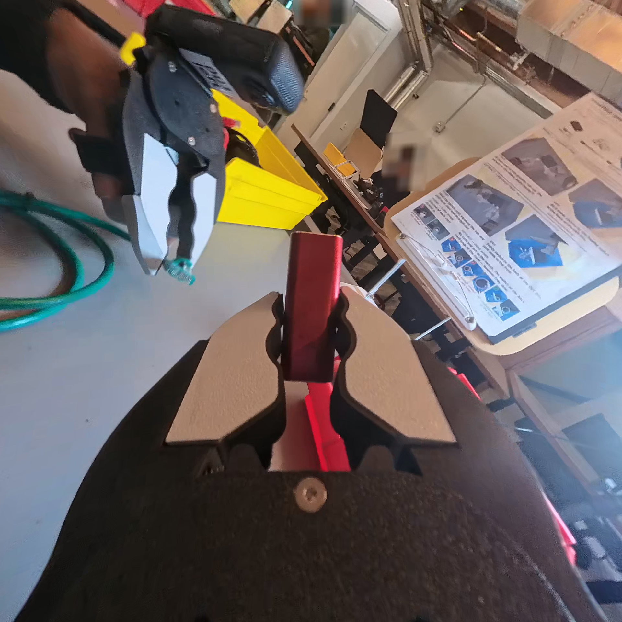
**Between the yellow bin at column 269, row 191 and the red metal switch at column 311, row 303, which is at greater depth?**
The yellow bin is deeper.

**Which one is more in the foreground, point column 287, row 41 or point column 414, row 386?**
Closer: point column 414, row 386

**For this image, determine the depth of point column 260, row 158. Report lengths in metres. Roughly is fine.**
Point column 260, row 158 sits about 0.57 m away.

**depth check: point column 429, row 48 beyond point column 232, row 361? (yes/no)**
Yes

**Point column 34, row 448 and point column 225, row 58: which of them is farther from the lens?**
My answer is point column 225, row 58.

